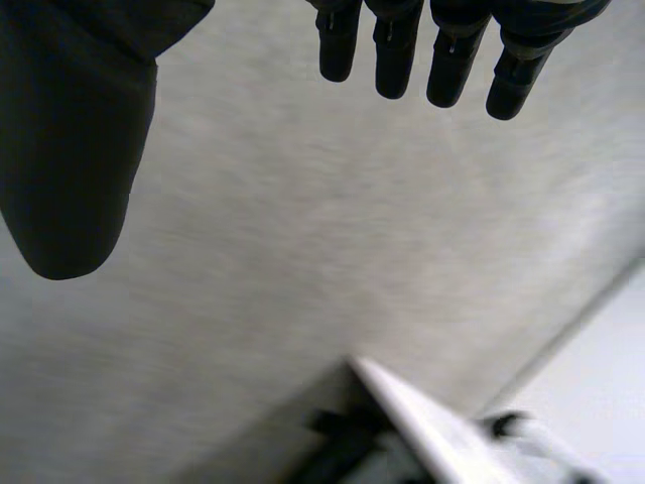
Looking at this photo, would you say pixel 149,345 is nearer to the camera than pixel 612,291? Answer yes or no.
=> yes
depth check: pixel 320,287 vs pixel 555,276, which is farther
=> pixel 555,276
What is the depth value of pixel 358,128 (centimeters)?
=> 79.5
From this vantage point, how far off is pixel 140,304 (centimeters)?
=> 76.4
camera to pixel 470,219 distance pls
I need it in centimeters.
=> 109.4
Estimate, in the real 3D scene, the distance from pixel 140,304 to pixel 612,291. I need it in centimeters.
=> 188.8
